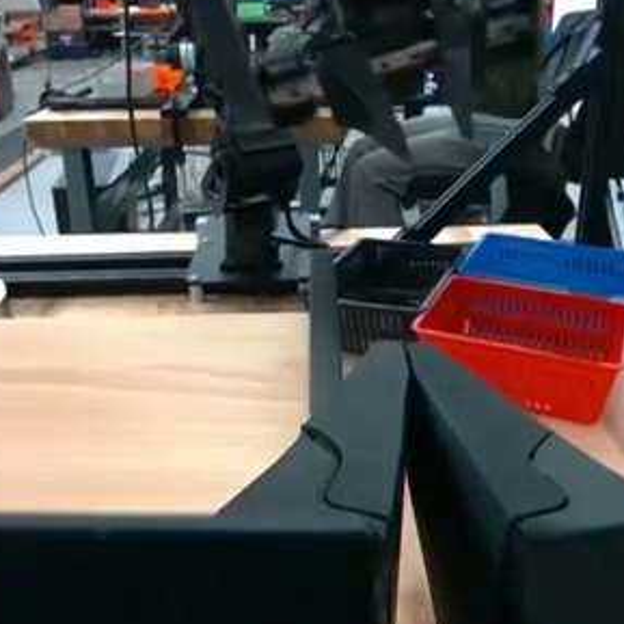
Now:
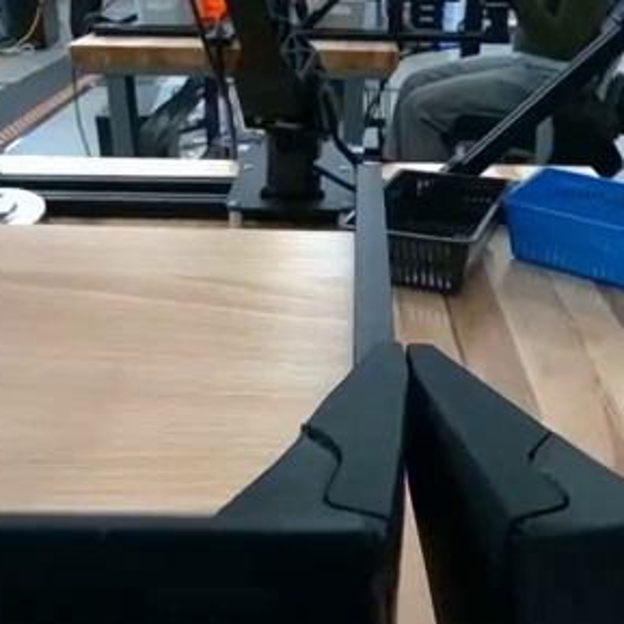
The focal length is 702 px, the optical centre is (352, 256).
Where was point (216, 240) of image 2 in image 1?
[177, 326]
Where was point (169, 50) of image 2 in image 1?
[125, 123]
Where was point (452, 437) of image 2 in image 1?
on the gripper
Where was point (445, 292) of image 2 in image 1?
hidden
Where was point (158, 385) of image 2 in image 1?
[126, 477]
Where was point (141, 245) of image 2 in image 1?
[105, 335]
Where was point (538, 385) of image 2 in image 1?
hidden
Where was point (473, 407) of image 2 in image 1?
on the gripper
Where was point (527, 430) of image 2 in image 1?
on the gripper
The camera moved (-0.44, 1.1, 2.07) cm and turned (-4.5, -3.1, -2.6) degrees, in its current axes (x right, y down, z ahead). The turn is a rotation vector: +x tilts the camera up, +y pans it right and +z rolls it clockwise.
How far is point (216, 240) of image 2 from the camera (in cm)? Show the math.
Same point in image 1: (177, 326)
Lens distortion: small
With the camera's turn undone = (177, 326) rotated by (4.5, 3.1, 2.6) degrees = (216, 263)
Shift in y = 263 - 240 = 23 px
Pixels from centre = 263 - 256 = 7 px
Depth = (focal length · move down - pixels from centre · move ahead) / shift = (702 · 1.1 - 7 · 2.07) / 23 = (772.2 - 14.49) / 23 = 757.71 / 23 = 32.9 cm
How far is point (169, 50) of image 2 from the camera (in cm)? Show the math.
Same point in image 1: (125, 123)
Lens distortion: small
With the camera's turn undone = (125, 123) rotated by (4.5, 3.1, 2.6) degrees = (170, 58)
Shift in y = 58 - 50 = 8 px, too small to triangulate
Estimated depth ≈ 172.1 cm
